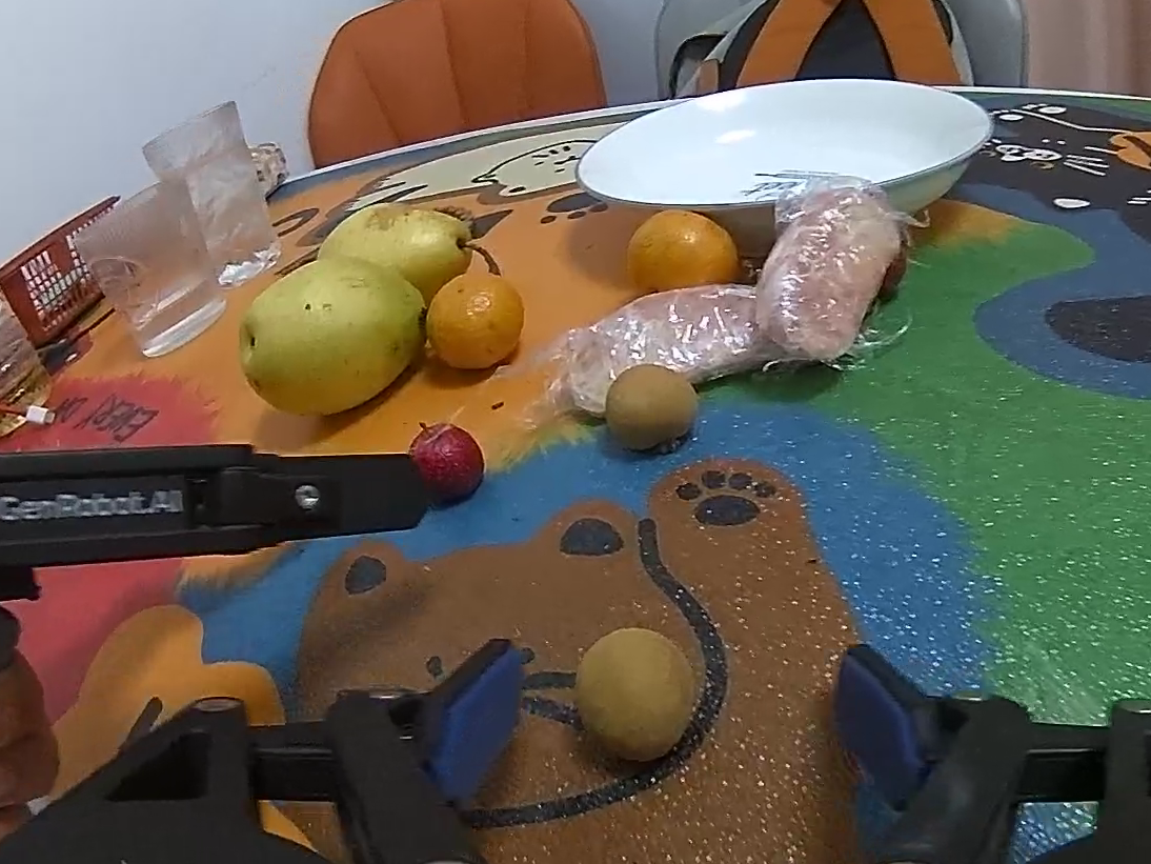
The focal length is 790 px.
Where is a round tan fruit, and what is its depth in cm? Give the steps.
Location: (634, 692)
Edge pixels: (573, 683), (697, 708)
Size in pixels = sqrt((697 - 573)^2 + (708 - 683)^2) = 126 px
Actual size: about 2.7 cm
Distance = focal length * actual size / size in pixels = 790 * 2.7 / 126 = 16.9 cm
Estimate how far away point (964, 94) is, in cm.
51.7
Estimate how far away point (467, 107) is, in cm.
115.9
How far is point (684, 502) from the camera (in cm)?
22.9
